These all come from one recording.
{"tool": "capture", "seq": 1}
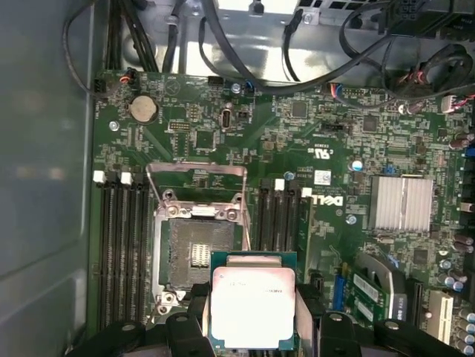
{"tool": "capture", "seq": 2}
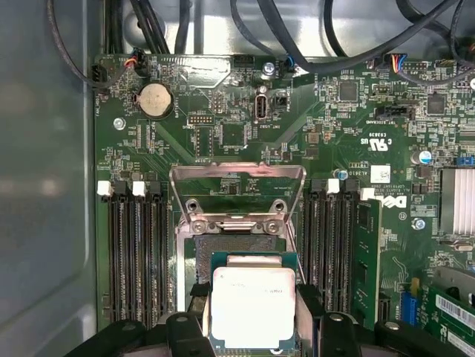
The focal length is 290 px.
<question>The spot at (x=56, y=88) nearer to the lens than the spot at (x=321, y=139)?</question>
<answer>Yep</answer>
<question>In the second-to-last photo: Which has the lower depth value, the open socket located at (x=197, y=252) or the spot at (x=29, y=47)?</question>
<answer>The spot at (x=29, y=47)</answer>
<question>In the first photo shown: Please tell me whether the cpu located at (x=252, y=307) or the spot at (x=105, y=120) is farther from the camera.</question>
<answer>The spot at (x=105, y=120)</answer>
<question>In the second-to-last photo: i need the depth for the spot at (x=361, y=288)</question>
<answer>20.2 cm</answer>
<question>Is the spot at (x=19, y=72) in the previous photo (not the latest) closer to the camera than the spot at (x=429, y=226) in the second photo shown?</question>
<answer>Yep</answer>
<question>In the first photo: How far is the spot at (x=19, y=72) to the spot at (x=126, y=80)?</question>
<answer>7.2 cm</answer>
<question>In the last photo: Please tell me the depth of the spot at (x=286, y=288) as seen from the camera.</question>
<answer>14.2 cm</answer>
